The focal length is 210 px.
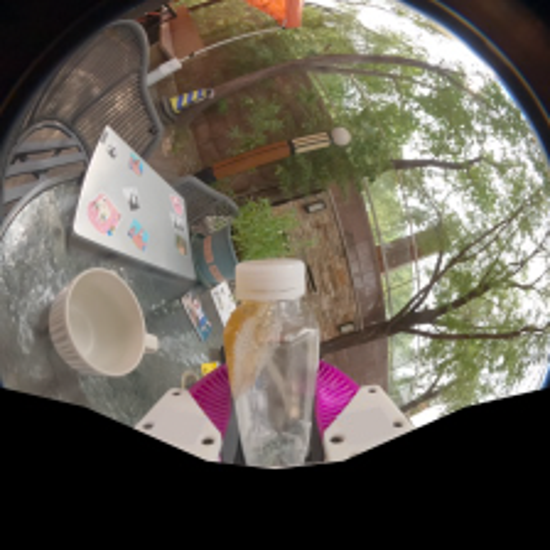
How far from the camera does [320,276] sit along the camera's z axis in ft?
11.449

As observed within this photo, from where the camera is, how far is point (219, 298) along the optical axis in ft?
2.033

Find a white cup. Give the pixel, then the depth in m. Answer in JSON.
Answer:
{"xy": [101, 320], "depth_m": 0.154}

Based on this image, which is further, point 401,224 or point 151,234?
point 401,224

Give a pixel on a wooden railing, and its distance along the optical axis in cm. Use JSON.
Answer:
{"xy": [273, 158], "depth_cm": 218.3}

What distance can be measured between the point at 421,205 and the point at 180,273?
4019 mm

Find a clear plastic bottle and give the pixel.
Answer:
(273, 364)

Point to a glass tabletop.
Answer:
(38,246)

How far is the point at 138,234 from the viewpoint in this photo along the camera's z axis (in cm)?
29.0

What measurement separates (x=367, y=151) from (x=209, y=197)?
267.5cm

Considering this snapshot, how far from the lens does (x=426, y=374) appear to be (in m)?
3.944

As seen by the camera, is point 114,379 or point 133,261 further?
point 133,261

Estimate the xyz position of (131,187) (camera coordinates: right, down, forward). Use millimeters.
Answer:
(-248, -147, 282)

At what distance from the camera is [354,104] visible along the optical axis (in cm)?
224.5

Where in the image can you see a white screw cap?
(268,281)

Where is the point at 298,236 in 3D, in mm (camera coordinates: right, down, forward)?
(341, -574, 3298)

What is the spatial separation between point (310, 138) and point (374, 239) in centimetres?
210.2

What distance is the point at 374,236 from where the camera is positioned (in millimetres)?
3412

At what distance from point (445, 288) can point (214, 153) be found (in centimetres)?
475.2

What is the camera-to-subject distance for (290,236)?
10.810 feet

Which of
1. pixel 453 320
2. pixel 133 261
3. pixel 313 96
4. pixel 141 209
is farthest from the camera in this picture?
pixel 453 320

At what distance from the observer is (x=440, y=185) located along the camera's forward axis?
2.810m
